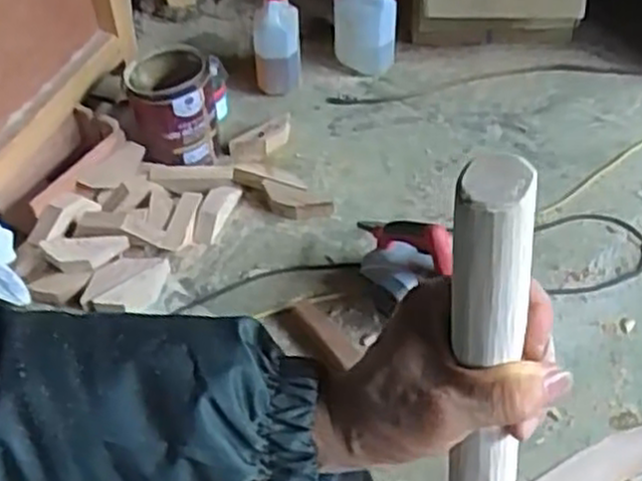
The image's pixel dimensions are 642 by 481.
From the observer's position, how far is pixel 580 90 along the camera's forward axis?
6.074ft

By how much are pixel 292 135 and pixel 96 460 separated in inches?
55.84

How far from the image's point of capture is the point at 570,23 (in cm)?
189.0

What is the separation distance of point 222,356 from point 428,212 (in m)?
1.247

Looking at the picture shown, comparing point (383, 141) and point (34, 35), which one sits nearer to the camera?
point (34, 35)

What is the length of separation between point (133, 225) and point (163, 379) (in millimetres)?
1102

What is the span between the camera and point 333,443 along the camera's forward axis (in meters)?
0.380

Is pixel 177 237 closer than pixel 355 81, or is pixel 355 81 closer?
pixel 177 237

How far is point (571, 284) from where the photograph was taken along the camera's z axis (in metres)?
1.447

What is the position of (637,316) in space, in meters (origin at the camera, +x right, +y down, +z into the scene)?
(0.560, 0.135, 1.413)

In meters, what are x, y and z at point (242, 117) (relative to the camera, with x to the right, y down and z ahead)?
(-0.180, -0.281, 1.803)

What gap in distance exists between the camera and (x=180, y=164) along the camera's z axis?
1.593 m

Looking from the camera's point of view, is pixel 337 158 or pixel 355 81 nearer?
pixel 337 158

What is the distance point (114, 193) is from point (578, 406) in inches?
36.98

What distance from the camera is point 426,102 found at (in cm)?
179.1

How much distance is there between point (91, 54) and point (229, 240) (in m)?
0.514

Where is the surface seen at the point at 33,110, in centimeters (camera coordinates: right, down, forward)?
(-55.6, -25.1, 151.7)

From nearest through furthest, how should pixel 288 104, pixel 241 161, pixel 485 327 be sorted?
pixel 485 327 → pixel 241 161 → pixel 288 104

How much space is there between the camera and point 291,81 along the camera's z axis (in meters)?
1.792

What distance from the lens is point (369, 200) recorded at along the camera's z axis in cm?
162.5

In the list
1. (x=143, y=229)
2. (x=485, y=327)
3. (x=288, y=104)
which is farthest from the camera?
(x=288, y=104)

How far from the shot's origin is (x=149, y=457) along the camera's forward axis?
14.60 inches

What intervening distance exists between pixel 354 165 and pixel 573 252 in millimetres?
480
